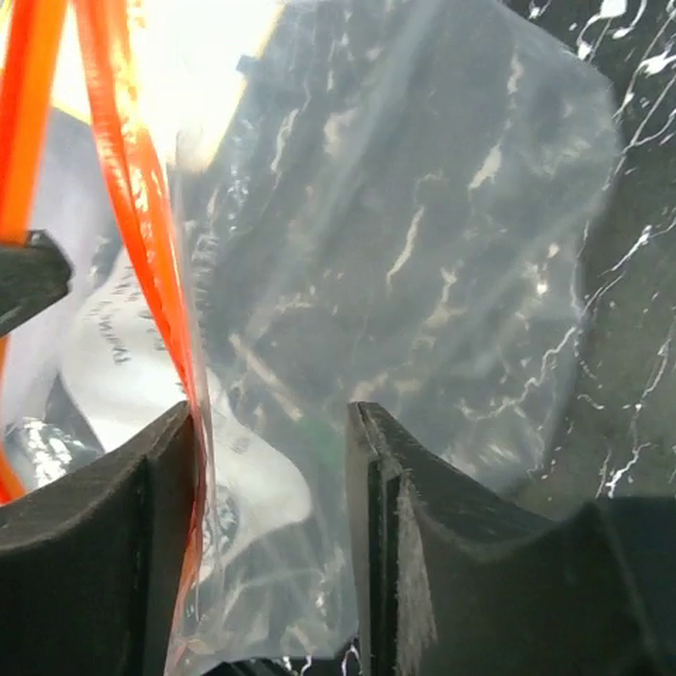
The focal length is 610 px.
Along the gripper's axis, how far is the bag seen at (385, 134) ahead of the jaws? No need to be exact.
0.30 m
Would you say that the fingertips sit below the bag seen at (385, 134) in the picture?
yes
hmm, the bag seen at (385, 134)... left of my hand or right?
right
